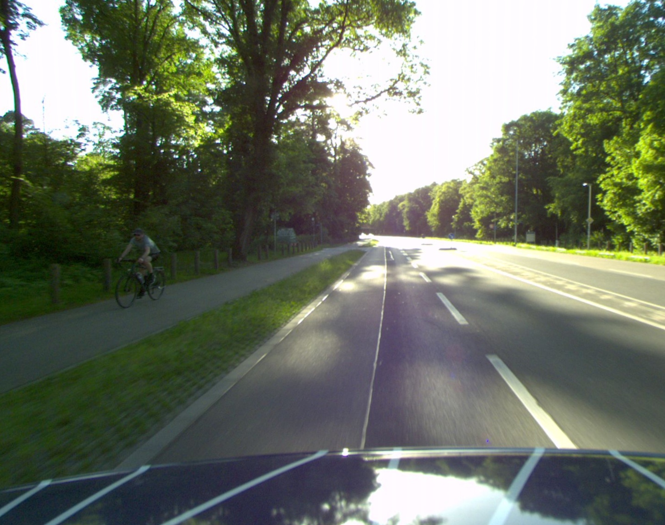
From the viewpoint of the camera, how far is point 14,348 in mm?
7081

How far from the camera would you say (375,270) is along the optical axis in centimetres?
1937

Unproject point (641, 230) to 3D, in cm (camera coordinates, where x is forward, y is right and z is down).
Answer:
(2471, 2030, -206)

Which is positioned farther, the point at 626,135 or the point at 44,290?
the point at 626,135

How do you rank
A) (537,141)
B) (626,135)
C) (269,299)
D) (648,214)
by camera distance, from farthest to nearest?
1. (537,141)
2. (626,135)
3. (648,214)
4. (269,299)

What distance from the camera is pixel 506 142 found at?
54367 mm

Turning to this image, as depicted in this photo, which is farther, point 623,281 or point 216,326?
point 623,281

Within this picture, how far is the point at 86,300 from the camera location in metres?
10.8

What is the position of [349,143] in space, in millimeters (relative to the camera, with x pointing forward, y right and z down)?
(71759, 3282, -20482)

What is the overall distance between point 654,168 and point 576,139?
1613 centimetres

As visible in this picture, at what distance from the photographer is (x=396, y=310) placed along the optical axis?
30.1ft

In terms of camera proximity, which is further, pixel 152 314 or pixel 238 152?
pixel 238 152

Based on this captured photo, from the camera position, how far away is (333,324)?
8237 mm

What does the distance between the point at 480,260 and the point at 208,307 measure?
656 inches

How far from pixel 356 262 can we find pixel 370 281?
385 inches

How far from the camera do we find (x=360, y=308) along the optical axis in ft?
31.6

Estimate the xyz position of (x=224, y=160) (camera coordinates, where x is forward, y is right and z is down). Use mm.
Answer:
(35979, -8549, -8438)

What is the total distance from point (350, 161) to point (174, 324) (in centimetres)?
6365

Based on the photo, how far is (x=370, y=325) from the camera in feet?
26.0

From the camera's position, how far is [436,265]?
20463 mm

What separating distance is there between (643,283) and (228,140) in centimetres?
2785

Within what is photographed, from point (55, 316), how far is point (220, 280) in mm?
6628

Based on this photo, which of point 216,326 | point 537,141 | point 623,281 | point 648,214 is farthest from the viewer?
point 537,141
